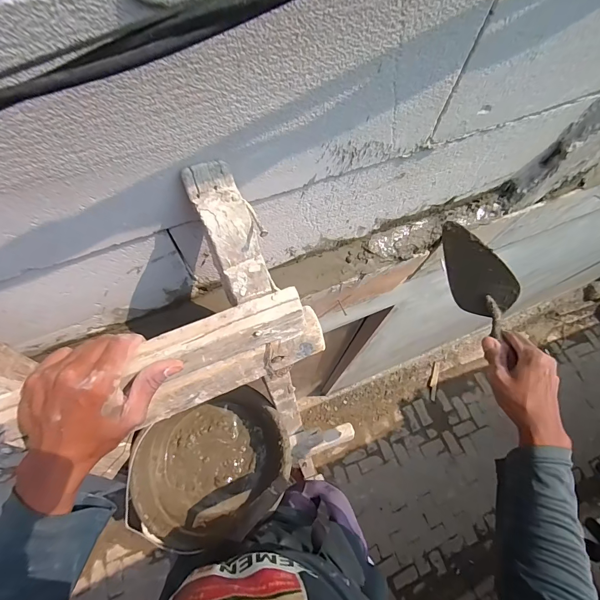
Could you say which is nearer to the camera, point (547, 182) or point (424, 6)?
point (424, 6)

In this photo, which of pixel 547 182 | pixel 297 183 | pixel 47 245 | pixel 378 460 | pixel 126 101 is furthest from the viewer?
pixel 378 460

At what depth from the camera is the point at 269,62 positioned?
0.233 meters

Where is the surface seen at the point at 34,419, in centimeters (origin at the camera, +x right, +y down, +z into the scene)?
(-22.8, 10.2, 29.5)

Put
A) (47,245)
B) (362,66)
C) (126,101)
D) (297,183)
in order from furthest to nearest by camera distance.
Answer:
(297,183) → (47,245) → (362,66) → (126,101)

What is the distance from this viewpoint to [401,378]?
2.779 metres

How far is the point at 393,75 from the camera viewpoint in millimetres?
283

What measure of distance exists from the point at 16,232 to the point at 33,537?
0.255 metres

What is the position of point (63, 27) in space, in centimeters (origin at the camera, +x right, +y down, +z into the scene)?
(-12.0, -13.8, 17.4)

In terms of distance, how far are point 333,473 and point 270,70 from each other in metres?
2.682

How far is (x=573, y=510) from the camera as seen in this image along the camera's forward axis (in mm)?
371

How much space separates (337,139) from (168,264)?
0.232 m

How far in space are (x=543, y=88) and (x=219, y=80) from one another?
0.371 metres

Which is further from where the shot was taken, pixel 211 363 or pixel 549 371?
pixel 549 371

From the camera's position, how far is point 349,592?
0.393 metres

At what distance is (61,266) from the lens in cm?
33.2

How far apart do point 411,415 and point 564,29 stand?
2.712 meters

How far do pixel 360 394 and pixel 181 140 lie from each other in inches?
105.81

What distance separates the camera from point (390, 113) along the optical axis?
32.3 centimetres

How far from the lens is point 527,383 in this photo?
16.64 inches

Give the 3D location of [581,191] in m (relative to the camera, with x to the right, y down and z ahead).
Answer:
(0.524, -0.201, 0.640)

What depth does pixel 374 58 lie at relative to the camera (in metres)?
0.262

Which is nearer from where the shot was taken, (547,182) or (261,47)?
(261,47)
